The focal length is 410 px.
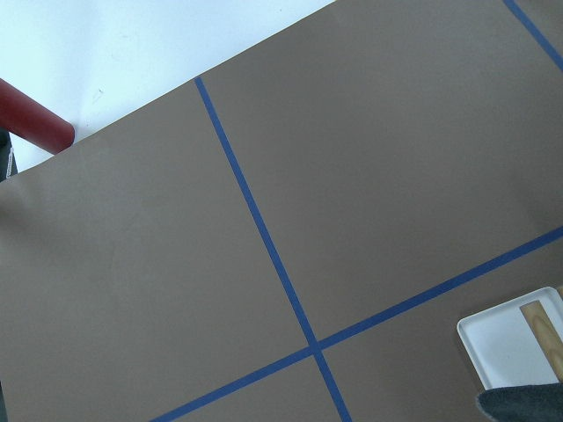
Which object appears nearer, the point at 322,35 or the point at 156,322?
the point at 156,322

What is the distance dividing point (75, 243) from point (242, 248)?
244mm

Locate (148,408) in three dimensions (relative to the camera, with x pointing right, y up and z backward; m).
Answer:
(-0.158, -0.231, -0.484)

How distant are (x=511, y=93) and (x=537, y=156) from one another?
8.4cm

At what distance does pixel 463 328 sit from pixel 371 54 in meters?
0.357

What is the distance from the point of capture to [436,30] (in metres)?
0.527

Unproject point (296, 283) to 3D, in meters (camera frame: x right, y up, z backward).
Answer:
(0.017, -0.083, -0.484)

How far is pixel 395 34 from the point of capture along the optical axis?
54.0 cm

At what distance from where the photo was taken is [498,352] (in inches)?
16.38

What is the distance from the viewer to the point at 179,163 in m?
0.564

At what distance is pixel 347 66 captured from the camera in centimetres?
54.4

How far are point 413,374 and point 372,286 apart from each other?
0.100 meters

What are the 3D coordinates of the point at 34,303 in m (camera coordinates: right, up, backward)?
(-0.338, -0.123, -0.557)

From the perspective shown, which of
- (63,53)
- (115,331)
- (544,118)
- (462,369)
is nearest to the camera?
(462,369)

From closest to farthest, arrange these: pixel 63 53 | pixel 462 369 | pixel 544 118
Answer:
pixel 462 369 → pixel 544 118 → pixel 63 53

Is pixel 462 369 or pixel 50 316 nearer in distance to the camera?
pixel 462 369

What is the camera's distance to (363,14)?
55.9 centimetres

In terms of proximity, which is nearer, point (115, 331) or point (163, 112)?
point (115, 331)

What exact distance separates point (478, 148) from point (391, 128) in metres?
0.103

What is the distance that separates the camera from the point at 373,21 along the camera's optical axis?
0.552m

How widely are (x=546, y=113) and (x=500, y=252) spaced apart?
0.173 m

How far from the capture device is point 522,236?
44.1 cm

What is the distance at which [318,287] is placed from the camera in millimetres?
477
